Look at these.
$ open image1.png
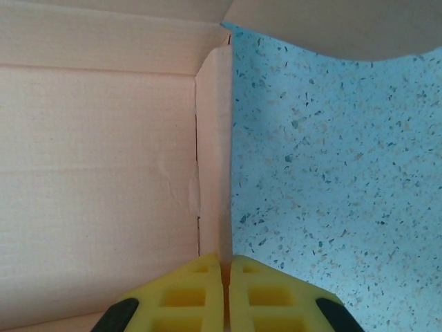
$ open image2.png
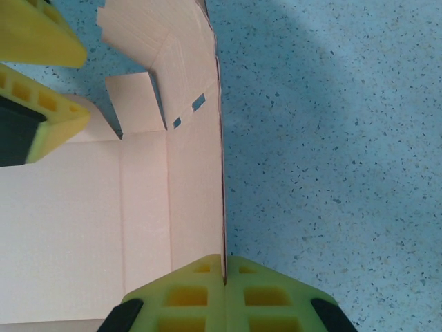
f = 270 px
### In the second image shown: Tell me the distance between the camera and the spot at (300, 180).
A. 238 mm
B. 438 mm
A. 238 mm

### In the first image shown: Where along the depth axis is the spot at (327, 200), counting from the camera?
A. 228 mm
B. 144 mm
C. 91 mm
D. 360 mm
B. 144 mm

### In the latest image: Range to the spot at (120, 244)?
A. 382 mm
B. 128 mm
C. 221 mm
C. 221 mm

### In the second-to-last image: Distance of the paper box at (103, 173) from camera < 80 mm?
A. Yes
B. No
B. No

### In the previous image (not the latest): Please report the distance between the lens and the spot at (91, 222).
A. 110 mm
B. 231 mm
A. 110 mm

